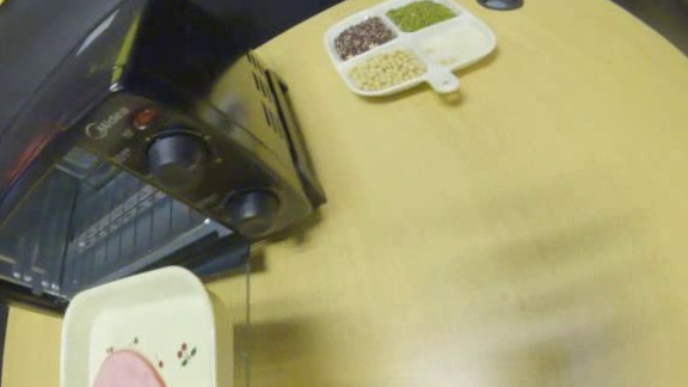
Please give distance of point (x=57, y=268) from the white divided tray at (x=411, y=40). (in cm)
47.9
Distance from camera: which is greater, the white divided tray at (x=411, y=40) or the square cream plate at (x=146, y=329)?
white divided tray
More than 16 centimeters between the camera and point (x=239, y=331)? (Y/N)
Y.
